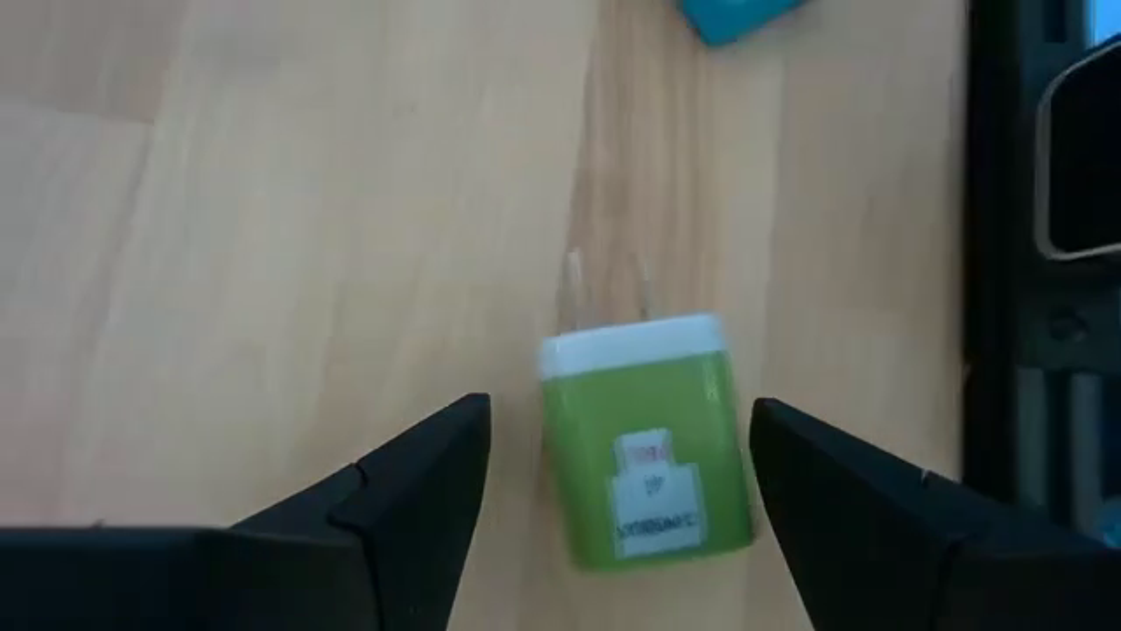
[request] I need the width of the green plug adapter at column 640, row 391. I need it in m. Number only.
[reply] 0.031
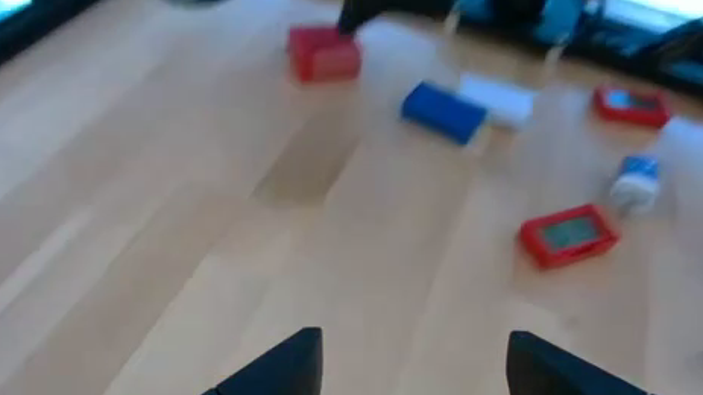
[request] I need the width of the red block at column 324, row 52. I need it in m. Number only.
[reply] 0.059
